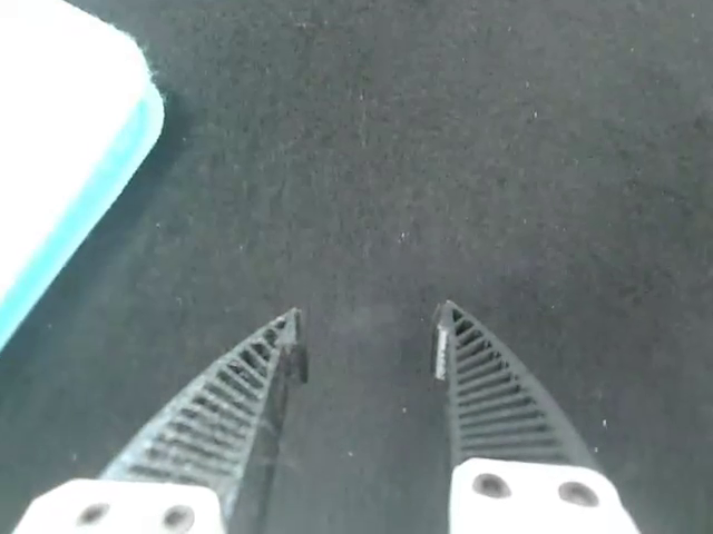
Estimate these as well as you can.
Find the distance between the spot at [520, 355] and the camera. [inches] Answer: Its depth is about 7.0 inches.
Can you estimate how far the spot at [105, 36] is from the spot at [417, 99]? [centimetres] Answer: My estimate is 13.1 centimetres.
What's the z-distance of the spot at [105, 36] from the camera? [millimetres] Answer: I'd estimate 208 millimetres.
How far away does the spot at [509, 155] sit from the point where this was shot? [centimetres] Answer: It's roughly 19.7 centimetres from the lens.
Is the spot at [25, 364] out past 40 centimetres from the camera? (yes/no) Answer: No.
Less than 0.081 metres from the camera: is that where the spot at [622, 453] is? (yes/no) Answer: No.
